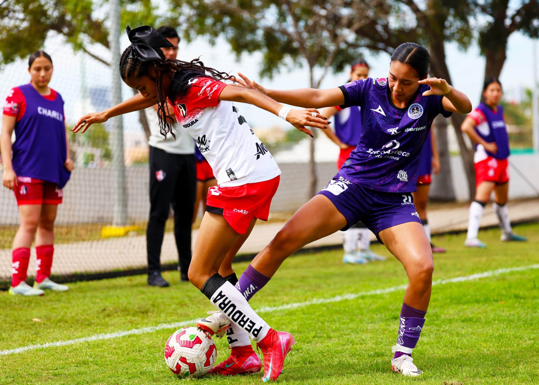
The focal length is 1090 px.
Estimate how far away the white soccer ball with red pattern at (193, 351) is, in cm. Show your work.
Edges: (164, 351), (216, 351)
Real span: about 31.2 cm
Span in pixels = 216 - 164 = 52 px
Depth = focal length * real span / span in pixels = 1090 * 31.2 / 52 = 654.0 cm
